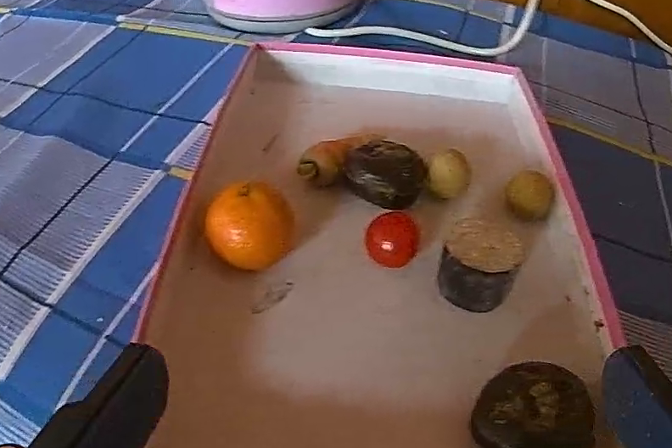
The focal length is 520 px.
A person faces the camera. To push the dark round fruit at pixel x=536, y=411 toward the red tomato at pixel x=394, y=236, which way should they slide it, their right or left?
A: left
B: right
B
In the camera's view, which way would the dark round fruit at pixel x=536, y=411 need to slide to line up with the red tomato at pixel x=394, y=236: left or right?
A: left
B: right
A
